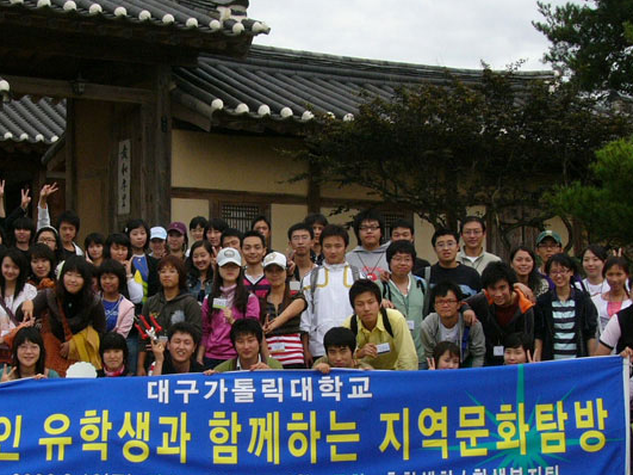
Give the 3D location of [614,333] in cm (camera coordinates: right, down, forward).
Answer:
(197, 64, 743)

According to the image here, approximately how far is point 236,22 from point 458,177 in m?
3.08

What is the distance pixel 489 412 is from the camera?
7032 millimetres

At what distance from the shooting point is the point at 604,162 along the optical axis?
978 cm

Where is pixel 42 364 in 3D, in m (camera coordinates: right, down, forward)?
(-1.91, 0.89, 7.43)

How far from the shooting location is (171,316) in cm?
766

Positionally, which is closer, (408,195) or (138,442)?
(138,442)

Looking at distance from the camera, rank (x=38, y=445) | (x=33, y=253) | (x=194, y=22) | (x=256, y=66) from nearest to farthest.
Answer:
(x=38, y=445) → (x=33, y=253) → (x=194, y=22) → (x=256, y=66)

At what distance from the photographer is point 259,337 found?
722cm

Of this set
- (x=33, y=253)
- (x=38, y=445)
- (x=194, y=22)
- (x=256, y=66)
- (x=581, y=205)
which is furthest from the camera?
(x=256, y=66)

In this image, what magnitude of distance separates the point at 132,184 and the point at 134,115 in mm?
855

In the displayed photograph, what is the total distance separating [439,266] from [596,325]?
1.17 metres

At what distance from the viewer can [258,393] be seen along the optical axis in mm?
7027

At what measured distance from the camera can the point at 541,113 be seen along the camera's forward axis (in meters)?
11.9

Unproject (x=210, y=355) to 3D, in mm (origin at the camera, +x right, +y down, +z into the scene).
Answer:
(-741, 821, 7545)

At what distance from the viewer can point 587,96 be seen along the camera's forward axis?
13074 mm

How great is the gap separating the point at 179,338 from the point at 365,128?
522cm

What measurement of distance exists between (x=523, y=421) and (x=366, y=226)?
205 cm

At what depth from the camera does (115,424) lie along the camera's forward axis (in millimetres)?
6859

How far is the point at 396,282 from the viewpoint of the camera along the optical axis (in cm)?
792

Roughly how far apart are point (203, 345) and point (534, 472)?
2344 mm

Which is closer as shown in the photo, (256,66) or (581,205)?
(581,205)

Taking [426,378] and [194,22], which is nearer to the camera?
[426,378]
